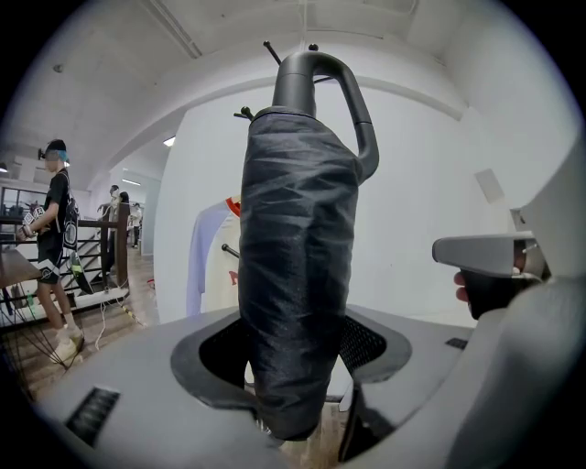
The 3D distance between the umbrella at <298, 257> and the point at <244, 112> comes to 14 inches.
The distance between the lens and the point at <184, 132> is 31 inches.
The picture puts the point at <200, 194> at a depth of 28 inches.
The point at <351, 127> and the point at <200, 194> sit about 37 inches from each other.
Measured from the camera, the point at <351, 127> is 24 inches away.
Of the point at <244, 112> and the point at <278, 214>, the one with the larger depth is the point at <244, 112>.
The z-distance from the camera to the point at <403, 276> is 22 inches.
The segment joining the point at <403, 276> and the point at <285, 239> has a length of 30 inches.
